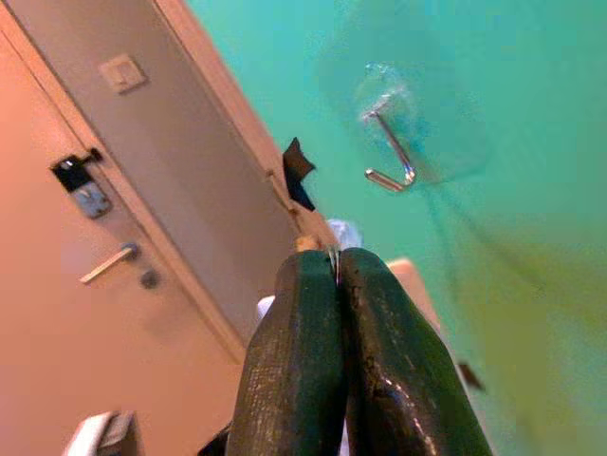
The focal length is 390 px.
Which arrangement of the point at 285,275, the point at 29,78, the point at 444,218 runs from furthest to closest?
1. the point at 29,78
2. the point at 444,218
3. the point at 285,275

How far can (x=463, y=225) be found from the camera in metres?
0.12

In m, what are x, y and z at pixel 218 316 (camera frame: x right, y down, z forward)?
(-0.226, 0.245, 1.014)

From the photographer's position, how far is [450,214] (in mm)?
122

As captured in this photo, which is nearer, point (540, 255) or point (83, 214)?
point (540, 255)

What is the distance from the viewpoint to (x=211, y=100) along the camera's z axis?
37.89 inches

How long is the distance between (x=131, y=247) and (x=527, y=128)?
99.1cm

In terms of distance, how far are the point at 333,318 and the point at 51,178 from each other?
103.1 cm

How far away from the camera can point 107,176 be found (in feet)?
3.03

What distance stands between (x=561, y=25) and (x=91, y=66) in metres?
1.05

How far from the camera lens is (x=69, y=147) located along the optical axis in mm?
901

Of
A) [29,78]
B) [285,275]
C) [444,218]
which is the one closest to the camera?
[285,275]

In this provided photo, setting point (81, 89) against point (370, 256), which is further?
point (81, 89)

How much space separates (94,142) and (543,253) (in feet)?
3.30

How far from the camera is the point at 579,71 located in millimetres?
66

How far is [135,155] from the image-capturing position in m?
0.93

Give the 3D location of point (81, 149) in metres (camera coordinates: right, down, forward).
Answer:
(-0.529, -0.176, 0.907)

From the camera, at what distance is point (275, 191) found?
0.80 m

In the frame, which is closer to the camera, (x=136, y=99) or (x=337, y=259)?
(x=337, y=259)

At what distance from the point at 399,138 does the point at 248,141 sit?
0.69m

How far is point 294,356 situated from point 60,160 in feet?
3.38

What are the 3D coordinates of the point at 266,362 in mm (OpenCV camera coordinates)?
(-6, 22, 60)

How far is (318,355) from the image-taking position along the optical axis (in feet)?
0.20
